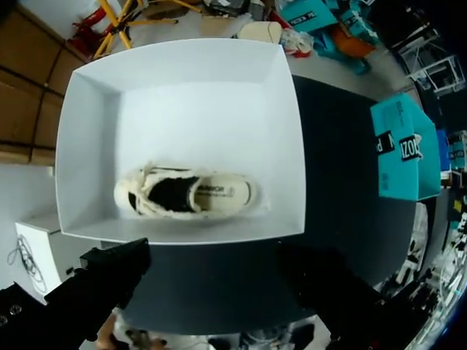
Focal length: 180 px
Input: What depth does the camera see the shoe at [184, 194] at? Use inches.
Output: 10.9
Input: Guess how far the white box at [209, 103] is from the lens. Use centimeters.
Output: 33.9
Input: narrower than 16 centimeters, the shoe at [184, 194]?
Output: yes
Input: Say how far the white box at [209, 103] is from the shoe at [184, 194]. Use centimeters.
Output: 19.6
